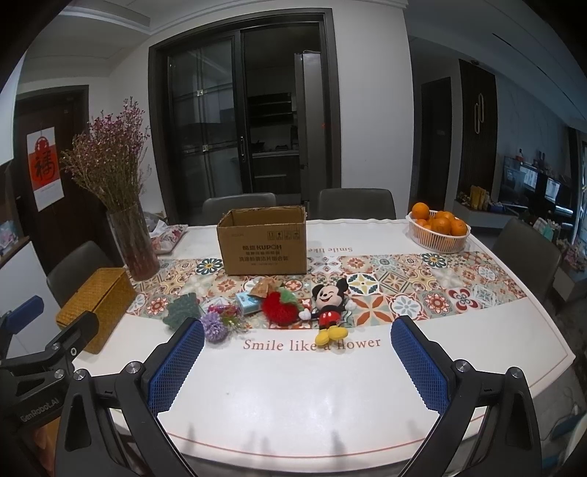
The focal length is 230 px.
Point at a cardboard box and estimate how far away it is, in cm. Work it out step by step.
Location: (259, 240)
Endpoints: (218, 242), (305, 240)
Apparent size = √((305 - 218)² + (242 - 240)²) = 87 px
Real size ≈ 22.9 cm
Distance = focal length · real size / apparent size = 230 · 22.9 / 87 = 60.5 cm
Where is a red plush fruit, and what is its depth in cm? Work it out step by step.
Location: (280, 313)
Endpoints: (265, 299), (294, 322)
Apparent size = √((294 - 265)² + (322 - 299)²) = 37 px
Real size ≈ 7.8 cm
Distance = focal length · real size / apparent size = 230 · 7.8 / 37 = 48.5 cm
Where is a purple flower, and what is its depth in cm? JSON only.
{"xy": [215, 330], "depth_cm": 40.6}
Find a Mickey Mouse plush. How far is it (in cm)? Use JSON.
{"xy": [329, 297], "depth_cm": 46.4}
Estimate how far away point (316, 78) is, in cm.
143.7
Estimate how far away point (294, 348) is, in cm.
41.4
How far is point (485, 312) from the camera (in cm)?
41.5
